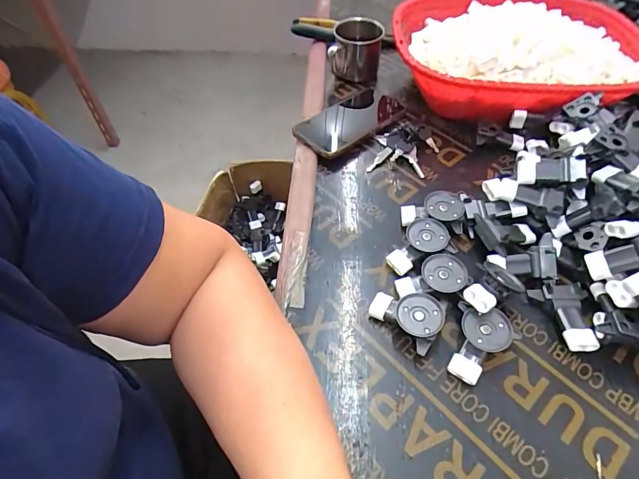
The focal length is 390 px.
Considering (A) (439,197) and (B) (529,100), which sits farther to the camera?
(B) (529,100)

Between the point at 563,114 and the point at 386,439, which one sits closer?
the point at 386,439

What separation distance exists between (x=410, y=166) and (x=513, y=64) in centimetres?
19.7

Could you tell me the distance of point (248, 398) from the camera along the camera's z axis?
0.279 m

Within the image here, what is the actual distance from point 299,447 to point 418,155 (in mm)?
389

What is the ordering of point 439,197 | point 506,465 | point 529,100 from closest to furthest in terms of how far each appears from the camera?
point 506,465
point 439,197
point 529,100

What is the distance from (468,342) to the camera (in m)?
0.344

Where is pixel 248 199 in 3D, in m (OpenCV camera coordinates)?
(-0.145, -0.084, 0.817)

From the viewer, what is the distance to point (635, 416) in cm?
32.2

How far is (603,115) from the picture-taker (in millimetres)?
460

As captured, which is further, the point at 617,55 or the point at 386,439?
the point at 617,55

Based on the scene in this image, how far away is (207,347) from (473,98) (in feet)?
1.423

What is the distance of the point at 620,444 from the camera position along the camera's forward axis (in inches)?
12.19

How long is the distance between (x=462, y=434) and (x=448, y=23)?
0.577 m

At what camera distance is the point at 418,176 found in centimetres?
49.8

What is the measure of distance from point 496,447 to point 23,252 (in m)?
0.356

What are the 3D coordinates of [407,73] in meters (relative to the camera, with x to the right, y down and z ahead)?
(0.138, -0.259, 0.608)

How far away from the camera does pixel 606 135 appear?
0.392m

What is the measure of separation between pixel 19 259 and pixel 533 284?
41.4 cm

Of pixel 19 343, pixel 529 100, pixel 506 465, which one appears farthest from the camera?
pixel 529 100

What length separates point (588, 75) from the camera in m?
0.491

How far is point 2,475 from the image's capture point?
0.606 feet

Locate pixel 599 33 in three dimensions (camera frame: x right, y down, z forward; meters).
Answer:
(0.423, -0.311, 0.578)
